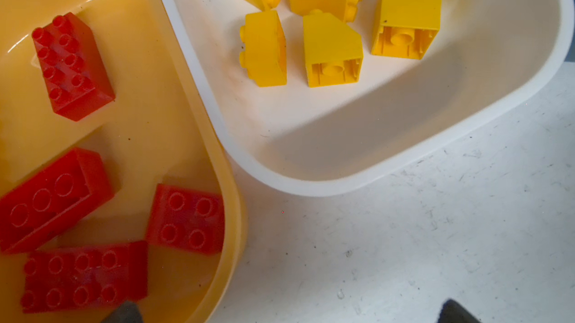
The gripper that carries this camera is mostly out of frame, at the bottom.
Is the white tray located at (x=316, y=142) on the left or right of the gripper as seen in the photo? Right, that's it.
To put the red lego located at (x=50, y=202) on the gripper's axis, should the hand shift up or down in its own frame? It's down in the gripper's frame.
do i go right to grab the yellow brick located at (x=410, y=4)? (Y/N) Y.
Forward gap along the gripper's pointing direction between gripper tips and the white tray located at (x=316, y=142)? Close to 10.7 centimeters.
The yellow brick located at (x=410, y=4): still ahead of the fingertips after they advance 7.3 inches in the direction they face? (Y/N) N.
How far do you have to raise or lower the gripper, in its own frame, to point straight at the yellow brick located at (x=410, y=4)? It's 7.5 centimeters up in the gripper's frame.
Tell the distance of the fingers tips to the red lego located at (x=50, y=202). That's about 16.2 centimeters.
